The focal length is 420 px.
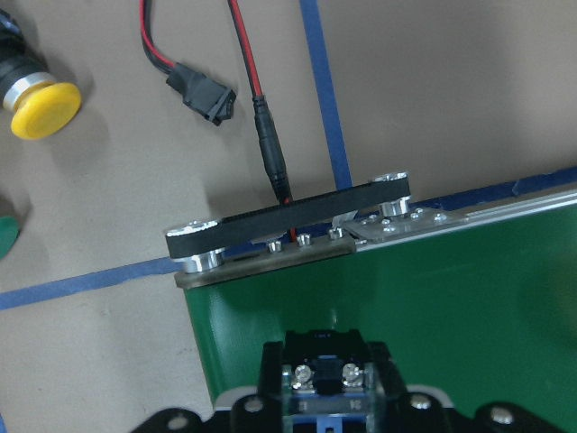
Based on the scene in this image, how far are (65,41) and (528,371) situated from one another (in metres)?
0.298

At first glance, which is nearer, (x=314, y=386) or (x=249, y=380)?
(x=314, y=386)

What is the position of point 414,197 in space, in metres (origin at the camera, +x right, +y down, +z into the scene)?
(0.076, -0.013, 0.257)

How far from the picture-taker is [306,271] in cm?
18.4

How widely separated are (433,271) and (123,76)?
197 millimetres

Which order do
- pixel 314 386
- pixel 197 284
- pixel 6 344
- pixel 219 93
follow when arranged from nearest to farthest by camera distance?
pixel 314 386 < pixel 197 284 < pixel 219 93 < pixel 6 344

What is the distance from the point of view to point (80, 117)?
0.238m

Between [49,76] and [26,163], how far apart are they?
5.6cm

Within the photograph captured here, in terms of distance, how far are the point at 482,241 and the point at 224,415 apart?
0.137 meters

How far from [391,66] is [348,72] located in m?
0.026

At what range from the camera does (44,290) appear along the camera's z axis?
24.7 cm

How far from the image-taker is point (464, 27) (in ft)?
0.814

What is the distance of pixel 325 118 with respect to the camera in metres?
0.248

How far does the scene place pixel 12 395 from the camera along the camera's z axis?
0.253 metres

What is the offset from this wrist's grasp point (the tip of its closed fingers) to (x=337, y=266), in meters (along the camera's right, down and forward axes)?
(0.008, -0.036, 0.025)

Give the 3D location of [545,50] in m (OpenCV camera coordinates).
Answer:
(0.155, -0.102, 0.253)

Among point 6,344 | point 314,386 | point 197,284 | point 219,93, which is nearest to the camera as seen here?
point 314,386

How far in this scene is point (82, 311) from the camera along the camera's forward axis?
0.250 m

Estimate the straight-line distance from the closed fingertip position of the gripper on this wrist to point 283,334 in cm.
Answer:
3.2

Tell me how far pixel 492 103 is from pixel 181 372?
0.253 m

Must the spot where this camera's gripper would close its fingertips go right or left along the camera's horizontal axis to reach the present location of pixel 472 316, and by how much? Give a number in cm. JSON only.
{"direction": "right", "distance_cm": 7.2}

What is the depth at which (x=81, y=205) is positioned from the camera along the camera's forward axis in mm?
243

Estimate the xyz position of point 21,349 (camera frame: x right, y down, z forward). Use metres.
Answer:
(-0.162, 0.079, 0.250)

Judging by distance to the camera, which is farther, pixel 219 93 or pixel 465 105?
pixel 465 105

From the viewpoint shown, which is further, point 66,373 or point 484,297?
point 66,373

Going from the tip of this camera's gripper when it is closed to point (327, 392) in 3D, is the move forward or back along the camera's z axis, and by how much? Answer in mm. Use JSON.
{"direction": "back", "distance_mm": 30}

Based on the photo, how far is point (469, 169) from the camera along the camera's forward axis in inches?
10.16
